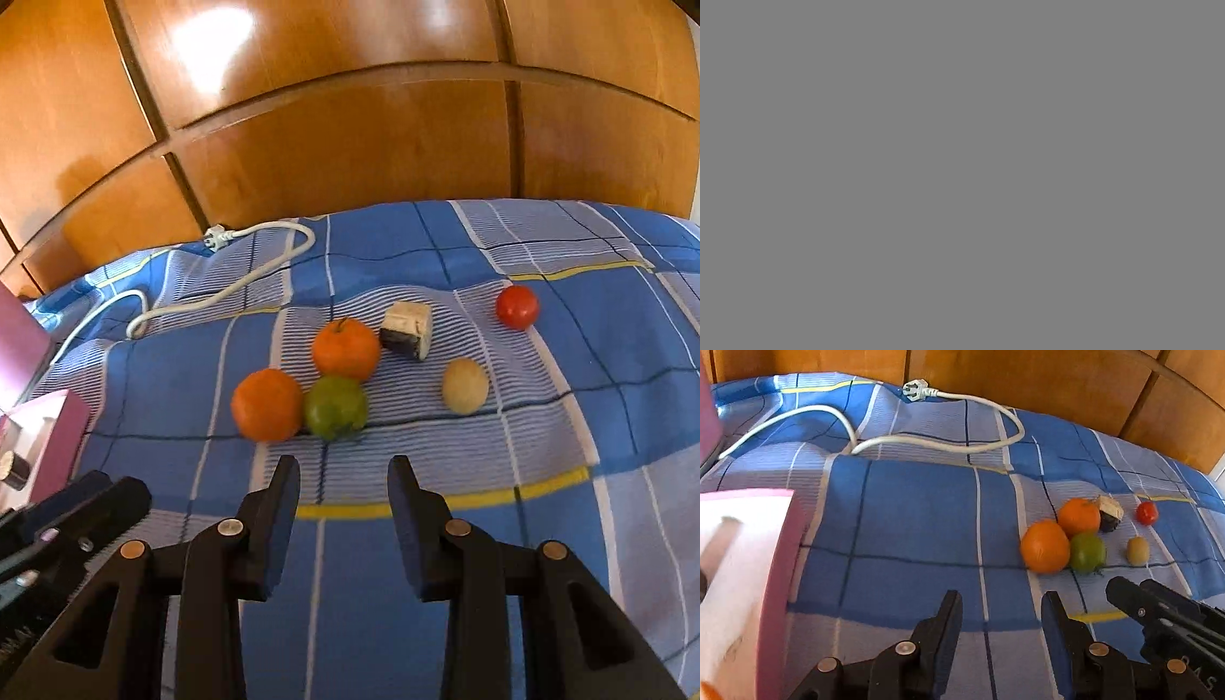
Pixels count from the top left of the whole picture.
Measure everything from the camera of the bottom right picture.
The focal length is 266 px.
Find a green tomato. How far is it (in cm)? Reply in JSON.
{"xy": [1087, 552], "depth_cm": 19.8}
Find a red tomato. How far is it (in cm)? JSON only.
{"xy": [1146, 513], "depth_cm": 26.9}
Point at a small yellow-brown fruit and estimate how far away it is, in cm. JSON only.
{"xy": [1138, 550], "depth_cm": 22.4}
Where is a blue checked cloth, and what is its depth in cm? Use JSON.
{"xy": [916, 512], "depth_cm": 19.6}
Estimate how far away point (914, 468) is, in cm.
21.6
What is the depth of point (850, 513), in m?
0.18
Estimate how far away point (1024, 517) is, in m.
0.23
